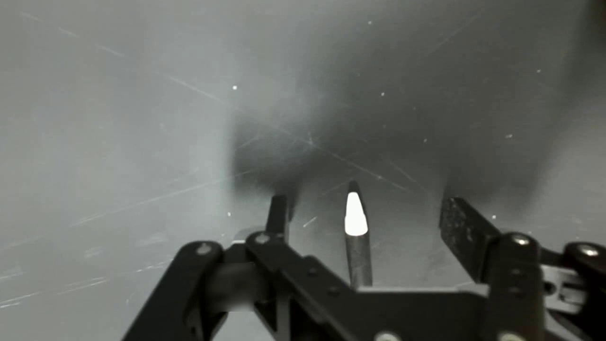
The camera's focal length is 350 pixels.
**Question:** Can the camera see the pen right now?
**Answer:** yes

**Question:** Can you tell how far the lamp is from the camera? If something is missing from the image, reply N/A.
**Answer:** N/A

